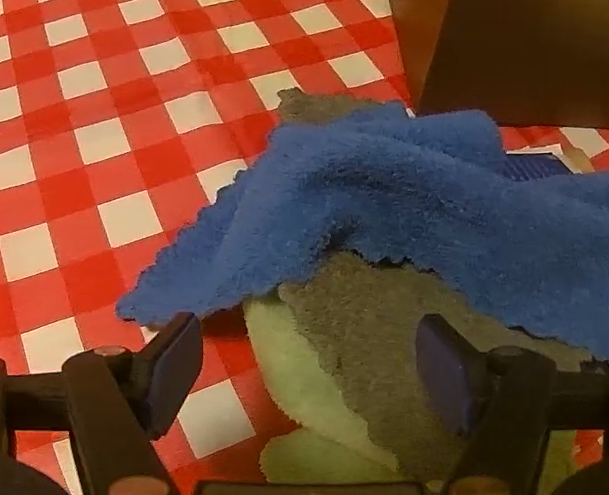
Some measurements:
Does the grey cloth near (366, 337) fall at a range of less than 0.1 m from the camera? no
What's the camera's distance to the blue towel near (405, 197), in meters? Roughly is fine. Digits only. 0.22
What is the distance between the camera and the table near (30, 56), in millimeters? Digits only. 339
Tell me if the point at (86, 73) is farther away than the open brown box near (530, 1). yes
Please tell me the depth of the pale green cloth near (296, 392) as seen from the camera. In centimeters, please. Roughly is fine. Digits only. 21
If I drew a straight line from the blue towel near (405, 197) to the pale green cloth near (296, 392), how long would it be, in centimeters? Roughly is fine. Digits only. 8
